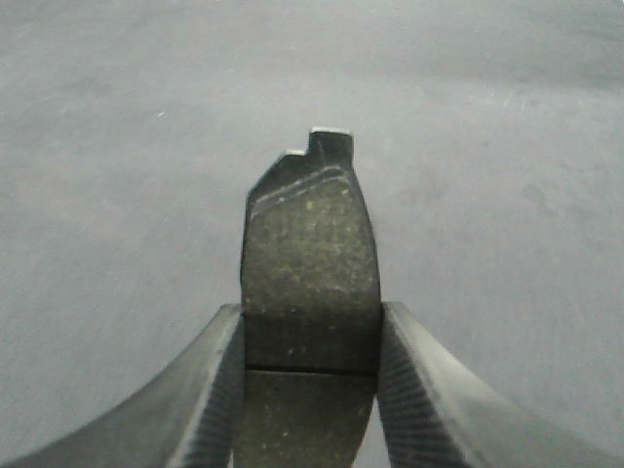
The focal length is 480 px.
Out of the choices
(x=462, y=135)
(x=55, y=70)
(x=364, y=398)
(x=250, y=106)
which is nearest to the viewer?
(x=364, y=398)

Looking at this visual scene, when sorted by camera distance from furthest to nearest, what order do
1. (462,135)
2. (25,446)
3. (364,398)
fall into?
(462,135) → (25,446) → (364,398)

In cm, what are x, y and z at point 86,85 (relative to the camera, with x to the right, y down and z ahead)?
(-29.1, -17.2, 62.3)

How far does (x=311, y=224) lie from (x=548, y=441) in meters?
0.067

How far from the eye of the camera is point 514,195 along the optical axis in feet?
1.538

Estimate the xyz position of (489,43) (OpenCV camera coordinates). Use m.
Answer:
(0.252, -0.250, 0.688)

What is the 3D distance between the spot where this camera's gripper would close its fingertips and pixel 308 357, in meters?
0.005

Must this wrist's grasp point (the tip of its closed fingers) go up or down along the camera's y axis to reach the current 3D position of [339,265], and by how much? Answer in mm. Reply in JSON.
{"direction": "up", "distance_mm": 19}

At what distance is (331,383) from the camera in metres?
0.124

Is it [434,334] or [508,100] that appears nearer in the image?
[434,334]

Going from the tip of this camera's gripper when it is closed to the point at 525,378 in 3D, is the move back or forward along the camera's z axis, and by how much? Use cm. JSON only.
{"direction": "forward", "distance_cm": 22.4}

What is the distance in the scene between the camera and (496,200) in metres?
0.465

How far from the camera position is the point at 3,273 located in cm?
41.7

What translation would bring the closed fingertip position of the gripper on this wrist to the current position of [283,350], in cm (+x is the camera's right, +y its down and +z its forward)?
(-0.7, 0.3, 0.0)

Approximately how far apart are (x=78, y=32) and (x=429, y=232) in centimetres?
61.9

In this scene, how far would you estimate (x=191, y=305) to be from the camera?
0.390m

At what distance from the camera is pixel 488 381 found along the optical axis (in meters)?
0.343

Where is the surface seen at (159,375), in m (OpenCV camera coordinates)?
(-0.026, 0.027, 0.082)

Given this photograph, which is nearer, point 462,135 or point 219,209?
point 219,209

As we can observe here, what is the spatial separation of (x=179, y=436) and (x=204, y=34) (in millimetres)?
735

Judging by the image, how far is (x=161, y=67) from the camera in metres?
0.651

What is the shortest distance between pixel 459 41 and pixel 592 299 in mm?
444

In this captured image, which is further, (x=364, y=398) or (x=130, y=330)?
(x=130, y=330)

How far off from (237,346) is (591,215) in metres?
0.442

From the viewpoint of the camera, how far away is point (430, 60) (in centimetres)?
65.5

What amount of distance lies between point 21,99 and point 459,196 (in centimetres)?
53.7

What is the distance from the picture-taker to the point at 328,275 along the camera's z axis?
0.117m
